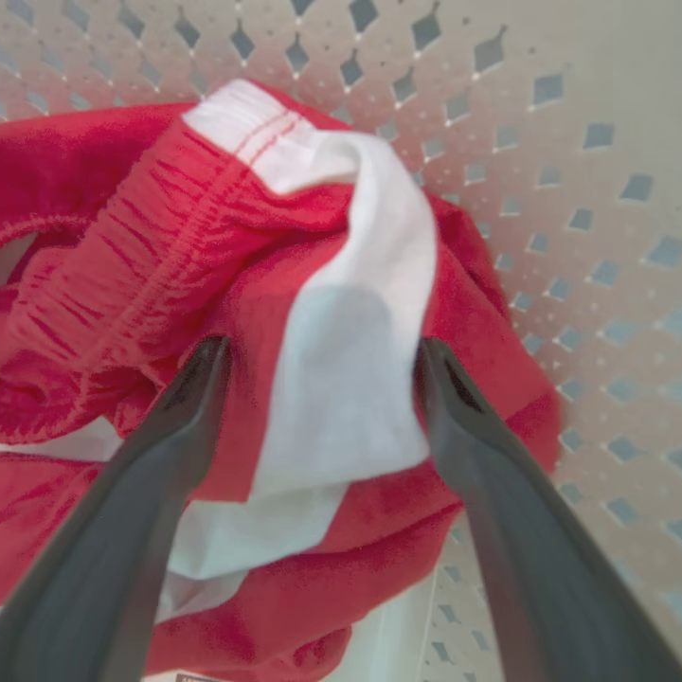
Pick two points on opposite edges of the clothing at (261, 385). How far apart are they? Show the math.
Real size ~ 14.8 cm
Edges: (52, 117), (414, 581)
Apparent size = sqrt((414 - 52)**2 + (581 - 117)**2) = 589 px
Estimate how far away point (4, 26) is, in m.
0.099
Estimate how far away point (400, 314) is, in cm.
10.1
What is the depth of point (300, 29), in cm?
9.2
